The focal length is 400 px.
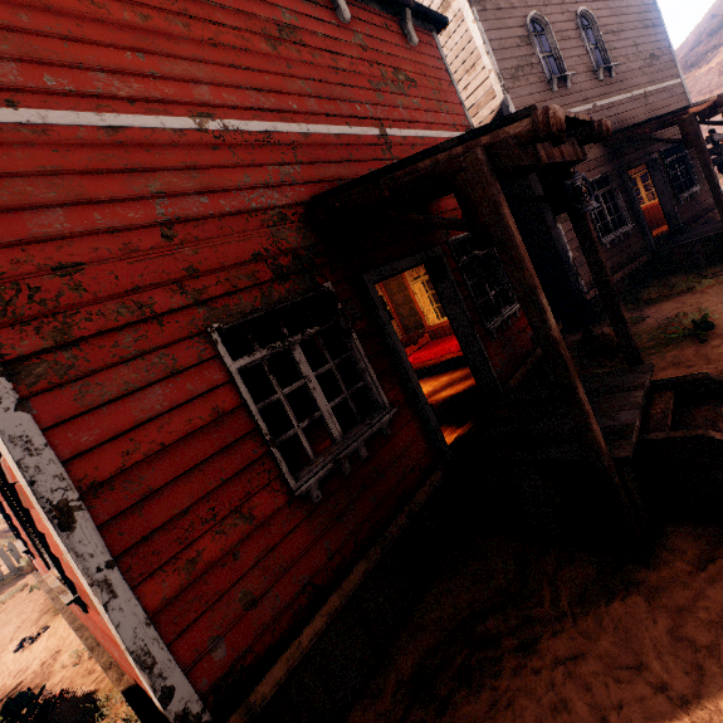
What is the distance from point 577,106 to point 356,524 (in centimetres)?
1108

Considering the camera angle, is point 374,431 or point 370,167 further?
point 370,167

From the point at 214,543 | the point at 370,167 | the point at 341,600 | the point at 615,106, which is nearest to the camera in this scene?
the point at 214,543

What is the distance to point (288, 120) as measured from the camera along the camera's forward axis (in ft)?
14.0

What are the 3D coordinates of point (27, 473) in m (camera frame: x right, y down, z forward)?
(-1.81, 0.61, 2.27)

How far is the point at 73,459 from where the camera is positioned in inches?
96.4

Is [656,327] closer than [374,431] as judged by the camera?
No

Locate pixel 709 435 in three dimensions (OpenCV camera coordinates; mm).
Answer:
(2785, 589, 3118)

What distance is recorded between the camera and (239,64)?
397 cm

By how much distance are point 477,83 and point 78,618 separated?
1183 centimetres

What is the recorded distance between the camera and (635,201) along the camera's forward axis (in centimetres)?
1008

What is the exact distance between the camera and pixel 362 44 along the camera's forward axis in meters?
5.57

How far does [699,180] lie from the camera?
11.7 meters

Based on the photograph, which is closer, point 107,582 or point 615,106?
point 107,582

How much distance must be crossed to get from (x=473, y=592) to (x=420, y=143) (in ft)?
19.5

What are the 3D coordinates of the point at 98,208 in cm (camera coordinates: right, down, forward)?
(-181, -107, 284)

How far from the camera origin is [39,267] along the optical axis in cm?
255

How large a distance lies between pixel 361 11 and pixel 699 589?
776 centimetres

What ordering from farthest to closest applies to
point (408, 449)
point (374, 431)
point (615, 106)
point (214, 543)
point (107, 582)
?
point (615, 106) > point (408, 449) > point (374, 431) > point (214, 543) > point (107, 582)

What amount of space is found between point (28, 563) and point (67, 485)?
509 inches

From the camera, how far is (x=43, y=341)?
8.09ft

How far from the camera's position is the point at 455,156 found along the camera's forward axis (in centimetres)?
309

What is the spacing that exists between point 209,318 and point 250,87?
8.32 feet
